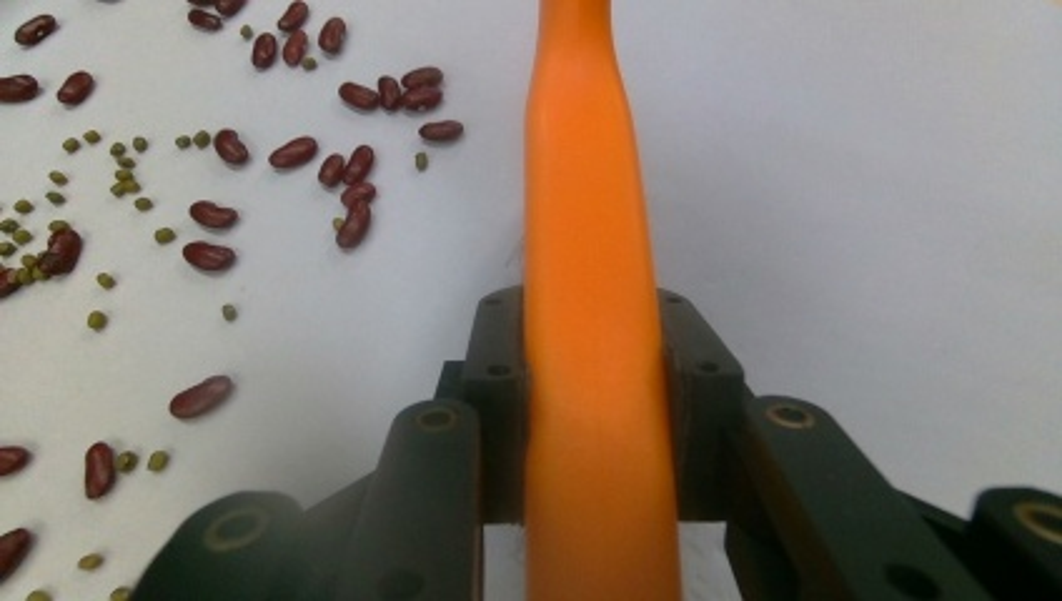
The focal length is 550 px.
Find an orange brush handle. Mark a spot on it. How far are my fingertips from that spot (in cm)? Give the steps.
Where the fingertips would meet: at (573, 331), depth ≈ 11.2 cm
Orange brush handle: at (599, 497), depth ≈ 7.3 cm
Forward = object depth - fingertip depth = 7.3 - 11.2 = -3.9 cm
Right of the fingertips ≈ 0.0 cm
Down from the fingertips ≈ 2.0 cm
Total distance = sqrt(forward^2 + right^2 + down^2) = sqrt((-3.9)^2 + 0.0^2 + 2.0^2) = 4.4 cm
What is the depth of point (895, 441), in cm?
14.6
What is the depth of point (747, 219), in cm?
17.4
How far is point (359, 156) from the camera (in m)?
0.182
